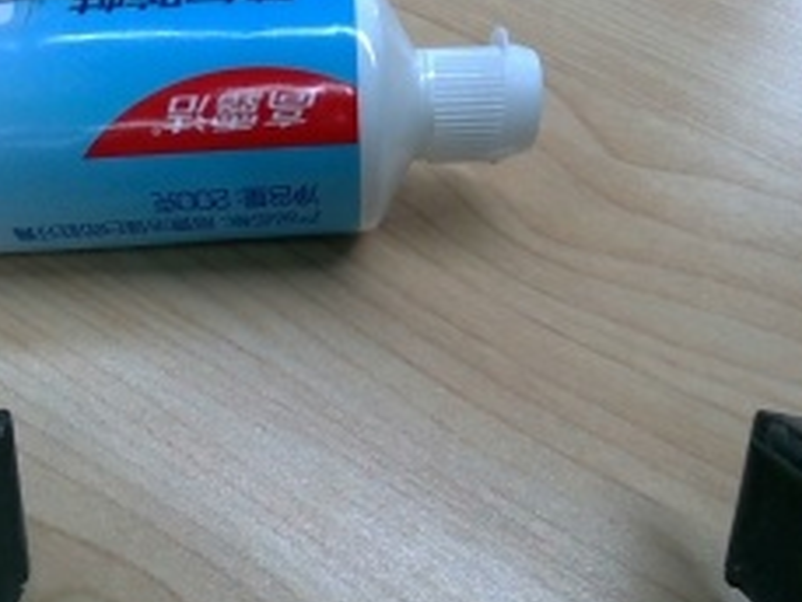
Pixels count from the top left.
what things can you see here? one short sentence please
there's a blue, red and white toothpaste tube on a wood-grain surface, with black gripper tips at the lower edges.

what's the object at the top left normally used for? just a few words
brushing teeth

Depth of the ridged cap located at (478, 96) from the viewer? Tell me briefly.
Maybe 111 millimeters.

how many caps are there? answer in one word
one

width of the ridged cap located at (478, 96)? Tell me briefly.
About 18 millimeters, judging by the image.

